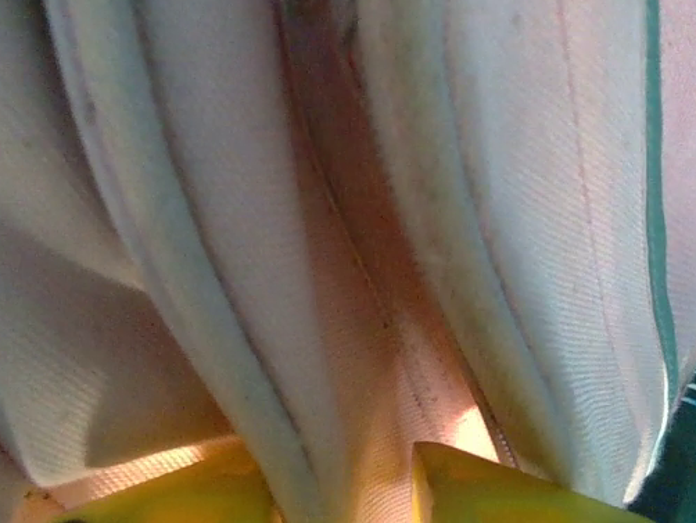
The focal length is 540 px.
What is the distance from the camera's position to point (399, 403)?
8.6cm

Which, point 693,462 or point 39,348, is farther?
point 693,462

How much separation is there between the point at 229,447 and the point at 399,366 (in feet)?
0.094

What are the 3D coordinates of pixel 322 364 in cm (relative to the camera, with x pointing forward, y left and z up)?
(7.4, 0.4, -1.4)

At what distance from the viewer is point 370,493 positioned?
82mm

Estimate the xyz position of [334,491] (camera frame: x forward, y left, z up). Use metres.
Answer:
(0.076, 0.002, -0.033)

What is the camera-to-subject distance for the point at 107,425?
0.071m

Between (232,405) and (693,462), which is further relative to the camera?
(693,462)

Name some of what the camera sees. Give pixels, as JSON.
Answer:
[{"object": "backpack", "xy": [179, 218]}]

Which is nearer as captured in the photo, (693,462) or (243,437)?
(243,437)

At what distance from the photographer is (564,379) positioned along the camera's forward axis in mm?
82

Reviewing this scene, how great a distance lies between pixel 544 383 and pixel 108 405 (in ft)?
0.203

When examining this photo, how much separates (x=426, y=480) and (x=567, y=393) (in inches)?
1.01

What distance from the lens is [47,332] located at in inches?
2.58

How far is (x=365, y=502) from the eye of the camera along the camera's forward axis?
0.081 m

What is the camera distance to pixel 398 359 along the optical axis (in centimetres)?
8.5

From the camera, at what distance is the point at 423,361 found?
85 mm
